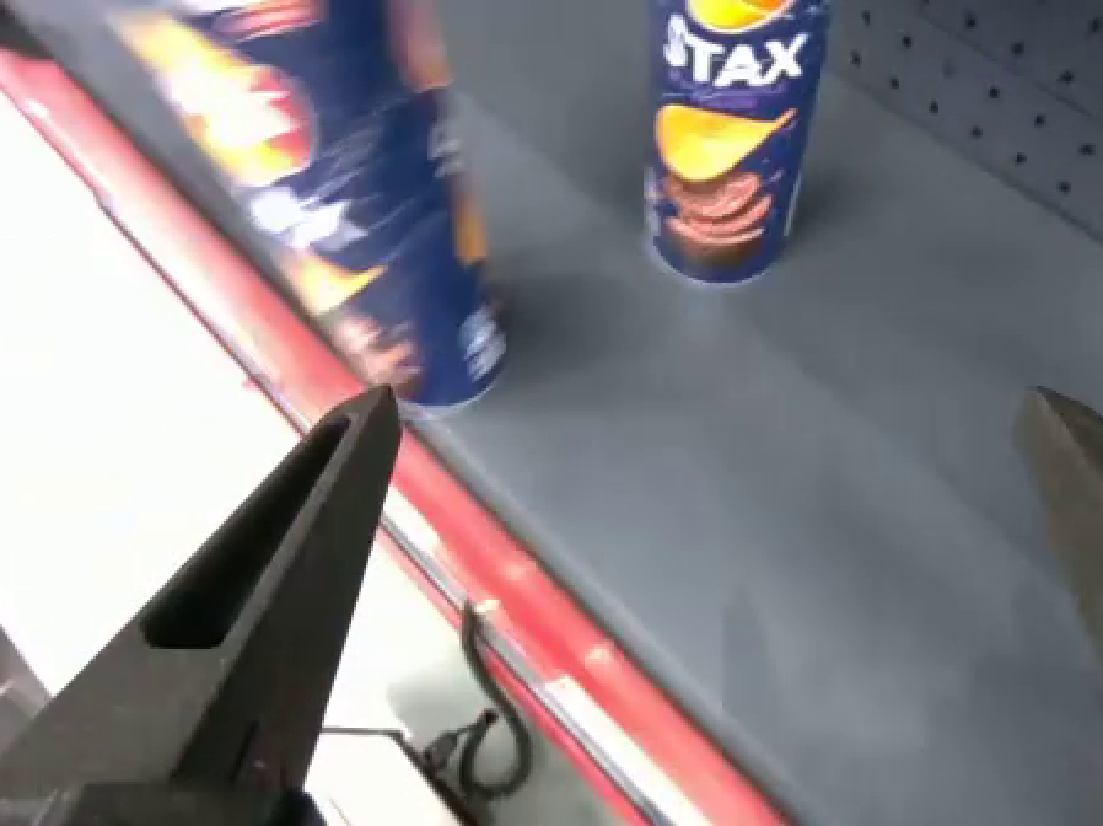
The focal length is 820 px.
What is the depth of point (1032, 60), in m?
0.354
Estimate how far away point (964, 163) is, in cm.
41.0
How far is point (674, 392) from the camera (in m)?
0.348
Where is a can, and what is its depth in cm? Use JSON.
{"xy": [738, 47], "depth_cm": 24.8}
